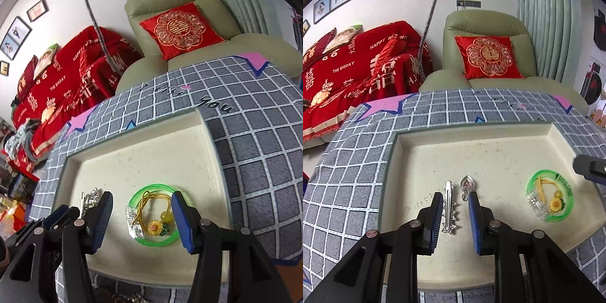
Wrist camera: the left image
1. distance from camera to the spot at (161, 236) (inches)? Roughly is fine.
6 in
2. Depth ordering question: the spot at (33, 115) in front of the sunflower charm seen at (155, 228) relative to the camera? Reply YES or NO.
NO
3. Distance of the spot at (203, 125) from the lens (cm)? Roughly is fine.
19 cm
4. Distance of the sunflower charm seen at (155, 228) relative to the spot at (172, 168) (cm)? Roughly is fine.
8 cm
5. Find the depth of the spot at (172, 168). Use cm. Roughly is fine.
19 cm
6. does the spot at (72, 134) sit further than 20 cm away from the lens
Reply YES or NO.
YES
